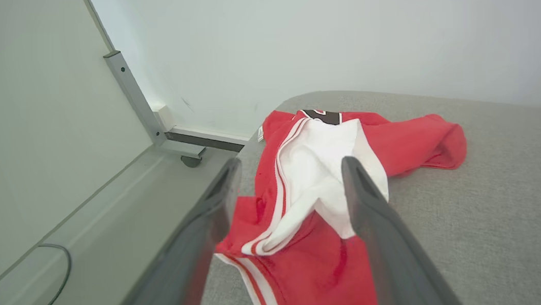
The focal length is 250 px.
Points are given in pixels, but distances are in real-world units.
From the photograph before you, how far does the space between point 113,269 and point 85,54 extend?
559mm

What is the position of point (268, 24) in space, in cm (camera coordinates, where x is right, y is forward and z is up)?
(-0.4, 55.3, 28.4)

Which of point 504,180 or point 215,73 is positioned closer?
point 504,180

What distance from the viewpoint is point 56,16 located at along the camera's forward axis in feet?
1.888

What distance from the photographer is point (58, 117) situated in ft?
2.031

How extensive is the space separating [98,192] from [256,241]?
0.760 m

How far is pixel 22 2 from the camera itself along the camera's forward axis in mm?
515

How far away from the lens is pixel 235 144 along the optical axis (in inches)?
32.10

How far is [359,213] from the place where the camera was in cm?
8.3

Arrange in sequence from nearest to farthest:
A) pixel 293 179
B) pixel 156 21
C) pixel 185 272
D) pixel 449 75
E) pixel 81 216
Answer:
1. pixel 185 272
2. pixel 293 179
3. pixel 449 75
4. pixel 156 21
5. pixel 81 216

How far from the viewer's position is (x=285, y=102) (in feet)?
1.594

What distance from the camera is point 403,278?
58 millimetres

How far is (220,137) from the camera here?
823 millimetres

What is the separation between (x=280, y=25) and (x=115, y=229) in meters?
0.740

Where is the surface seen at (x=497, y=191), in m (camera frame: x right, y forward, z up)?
(0.213, 0.209, -0.037)

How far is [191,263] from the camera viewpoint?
66 mm

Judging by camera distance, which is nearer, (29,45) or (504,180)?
(504,180)

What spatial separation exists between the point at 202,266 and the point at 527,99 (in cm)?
62.6

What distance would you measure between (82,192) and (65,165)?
0.298ft

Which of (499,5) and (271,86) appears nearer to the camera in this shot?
(499,5)

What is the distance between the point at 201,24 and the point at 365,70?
0.413m

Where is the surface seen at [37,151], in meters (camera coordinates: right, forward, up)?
(-0.547, 0.594, 0.003)

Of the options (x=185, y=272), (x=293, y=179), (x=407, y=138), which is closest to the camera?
(x=185, y=272)
